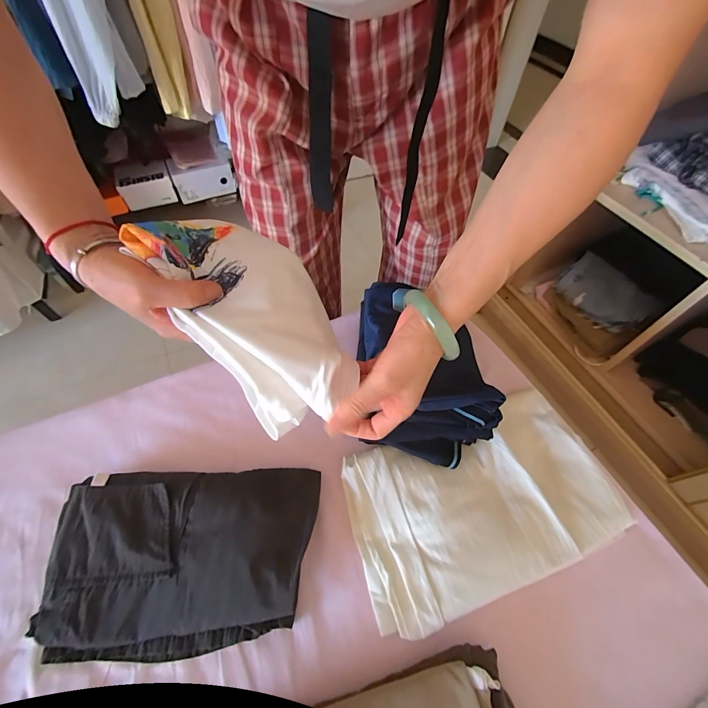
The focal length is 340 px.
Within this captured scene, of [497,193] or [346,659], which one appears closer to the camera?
[497,193]

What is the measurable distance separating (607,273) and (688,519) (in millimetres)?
636

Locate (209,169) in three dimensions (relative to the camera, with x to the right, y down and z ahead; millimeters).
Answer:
(-486, -620, 1125)

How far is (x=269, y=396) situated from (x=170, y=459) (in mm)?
240

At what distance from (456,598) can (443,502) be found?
0.289 feet

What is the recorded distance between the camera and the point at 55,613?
316mm

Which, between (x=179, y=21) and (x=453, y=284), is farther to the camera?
(x=179, y=21)

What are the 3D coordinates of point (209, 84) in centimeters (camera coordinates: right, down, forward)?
(-37.0, -69.1, 86.1)

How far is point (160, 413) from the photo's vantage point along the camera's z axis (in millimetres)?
462

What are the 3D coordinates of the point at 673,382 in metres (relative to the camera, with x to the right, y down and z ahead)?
(0.794, 0.070, 0.834)

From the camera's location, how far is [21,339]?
1064mm

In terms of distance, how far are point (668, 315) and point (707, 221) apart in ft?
0.635

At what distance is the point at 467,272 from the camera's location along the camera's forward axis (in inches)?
10.31

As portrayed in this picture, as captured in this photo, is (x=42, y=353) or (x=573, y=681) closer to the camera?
(x=573, y=681)

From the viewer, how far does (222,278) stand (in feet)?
1.003

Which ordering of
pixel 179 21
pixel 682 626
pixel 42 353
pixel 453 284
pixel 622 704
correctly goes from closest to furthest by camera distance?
pixel 453 284
pixel 622 704
pixel 682 626
pixel 179 21
pixel 42 353

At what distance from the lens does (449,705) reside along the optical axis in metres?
0.281

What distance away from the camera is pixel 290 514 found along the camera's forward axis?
14.23 inches

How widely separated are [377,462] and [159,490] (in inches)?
9.47

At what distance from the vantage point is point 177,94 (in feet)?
2.756

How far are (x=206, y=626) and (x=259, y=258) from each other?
1.155 feet

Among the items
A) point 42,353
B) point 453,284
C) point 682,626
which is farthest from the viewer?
point 42,353

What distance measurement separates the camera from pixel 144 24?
0.740 metres
